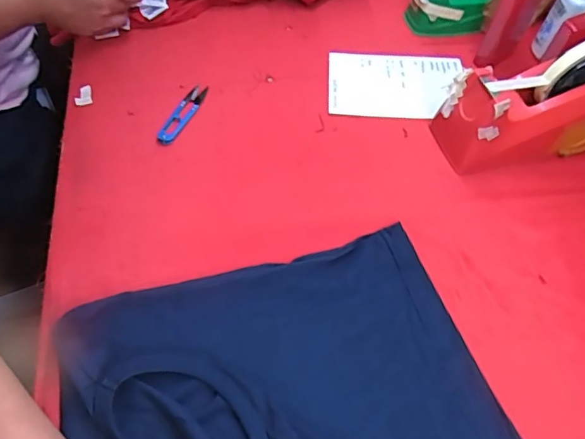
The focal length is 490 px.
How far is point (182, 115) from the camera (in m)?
0.581
